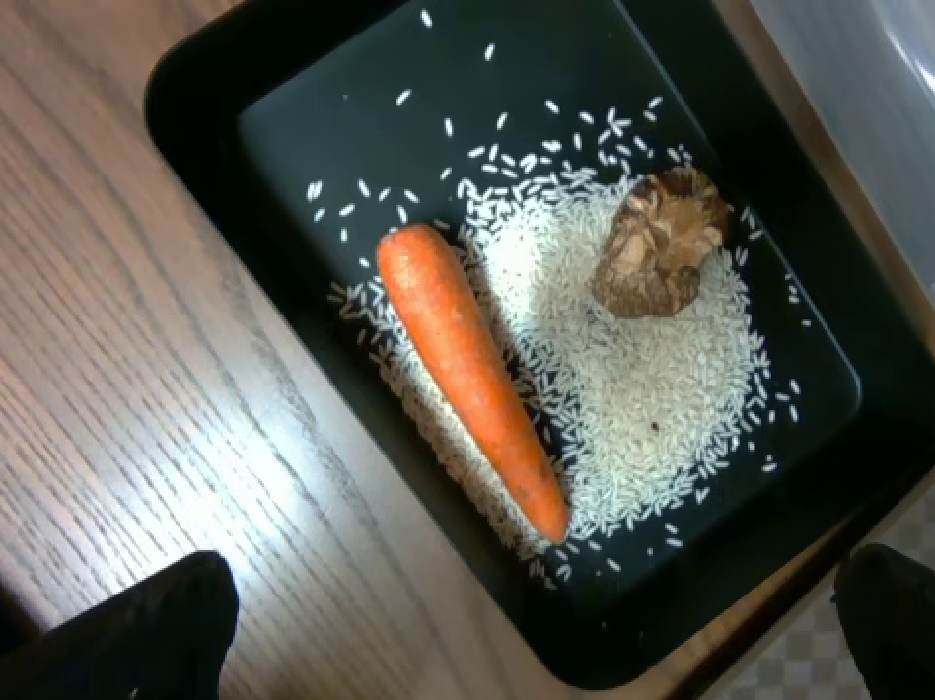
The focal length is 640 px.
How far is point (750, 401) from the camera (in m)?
0.274
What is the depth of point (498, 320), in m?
0.257
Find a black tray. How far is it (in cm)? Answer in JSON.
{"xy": [269, 101], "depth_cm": 24.4}
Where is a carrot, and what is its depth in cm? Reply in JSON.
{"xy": [423, 275], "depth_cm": 22.5}
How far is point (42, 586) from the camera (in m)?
0.246
